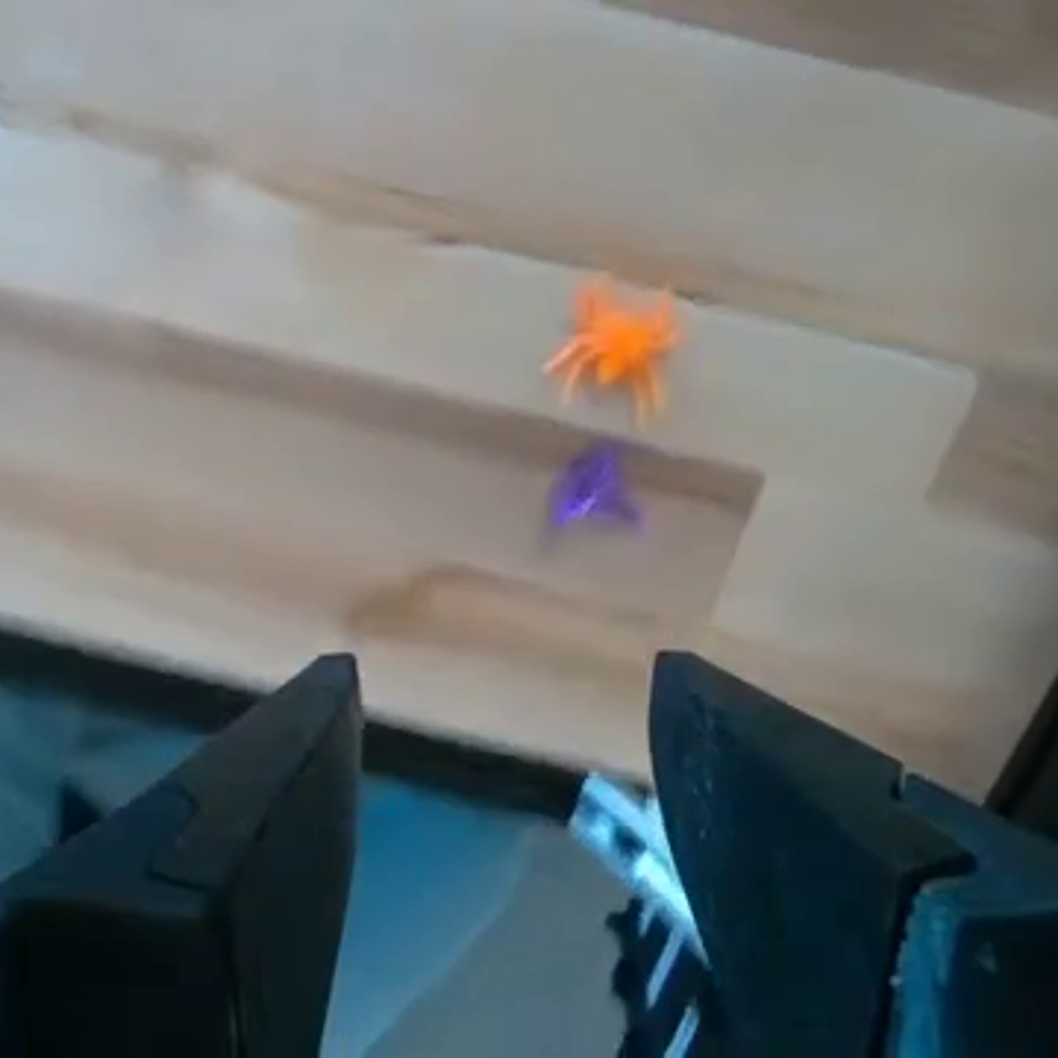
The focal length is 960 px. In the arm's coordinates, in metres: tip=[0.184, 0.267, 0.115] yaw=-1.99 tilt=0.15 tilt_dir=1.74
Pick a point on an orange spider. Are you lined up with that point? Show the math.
Orange spider: at (624, 339)
Spot straight below the gripper: (542, 373)
Gap right in the picture ≈ 0.019 m
Gap up in the picture ≈ 0.009 m
Picture right, in the arm's axes = (cos(yaw), sin(yaw)) = (cos(-1.99), sin(-1.99)) = (-0.407, -0.913)
Picture up, in the arm's axes = (-sin(yaw), cos(yaw)) = (0.913, -0.407)
Move = gap right × picture right + gap up × picture up = 0.019 × (-0.407, -0.913) + 0.009 × (0.913, -0.407) = (0.000, -0.021) m
Goal = tip + move = (0.184, 0.267) + (0.000, -0.021) = (0.184, 0.246) m
Length of the move = √(0.000² + (-0.021)²) = 0.021 m
Lined up (within 0.02 m)? 0.021 ≥ 0.02, so no
